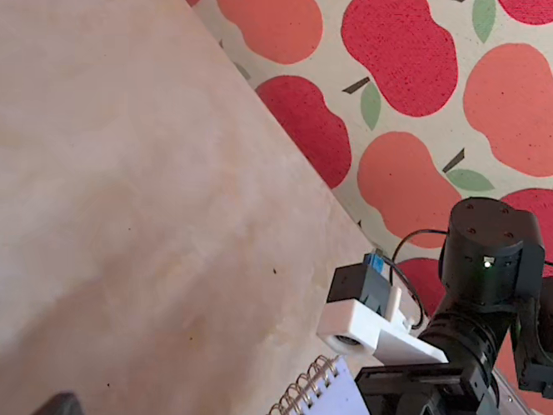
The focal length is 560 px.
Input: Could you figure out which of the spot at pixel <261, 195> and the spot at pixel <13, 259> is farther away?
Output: the spot at pixel <261, 195>
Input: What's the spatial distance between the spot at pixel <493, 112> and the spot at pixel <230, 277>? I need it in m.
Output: 0.415 m
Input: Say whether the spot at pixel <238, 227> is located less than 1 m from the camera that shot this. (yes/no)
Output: yes
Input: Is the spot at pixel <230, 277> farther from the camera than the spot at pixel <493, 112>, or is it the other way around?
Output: the spot at pixel <493, 112>
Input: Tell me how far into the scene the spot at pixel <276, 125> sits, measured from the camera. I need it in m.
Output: 0.771 m
